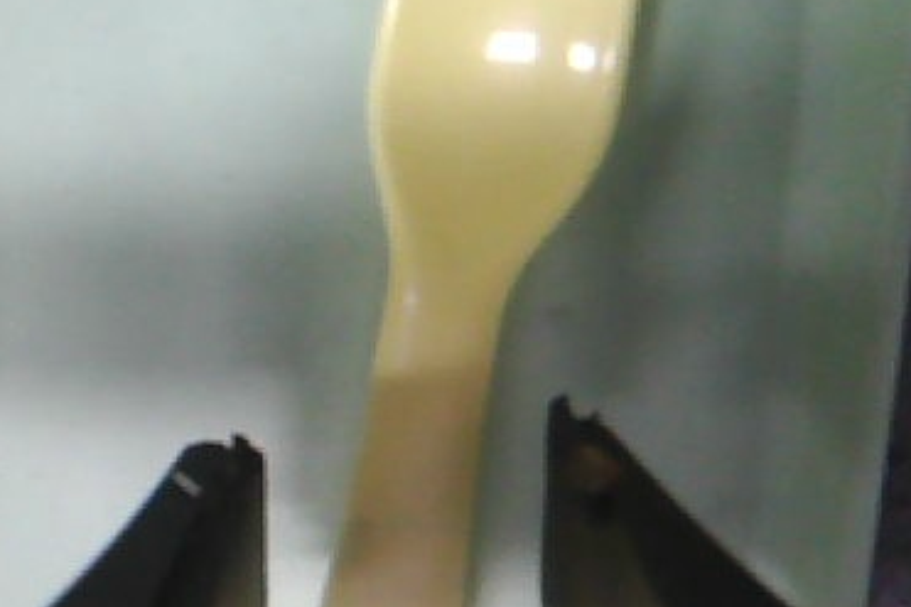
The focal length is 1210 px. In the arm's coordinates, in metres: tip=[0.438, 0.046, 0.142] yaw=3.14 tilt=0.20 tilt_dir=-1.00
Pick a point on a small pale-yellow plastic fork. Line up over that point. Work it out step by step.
Small pale-yellow plastic fork: at (499, 62)
Spot straight below the gripper: (422, 450)
Error right in the image ~ 0.009 m
Error up in the image ~ 0.042 m
Image right, in the arm's axes = (cos(yaw), sin(yaw)) = (cos(3.14), sin(3.14)) = (-1.000, 0.002)
Image up, in the arm's axes = (-sin(yaw), cos(yaw)) = (-0.002, -1.000)
Move = error right * image right + error up * image up = 0.009 * (-1.000, 0.002) + 0.042 * (-0.002, -1.000) = (-0.009, -0.042) m
New position = tip + move = (0.438, 0.046) + (-0.009, -0.042) = (0.429, 0.004) m
Distance to move = sqrt((-0.009)**2 + (-0.042)**2) = 0.043 m
Lined up before the move (within 0.02 m)? 0.043 >= 0.02, so no
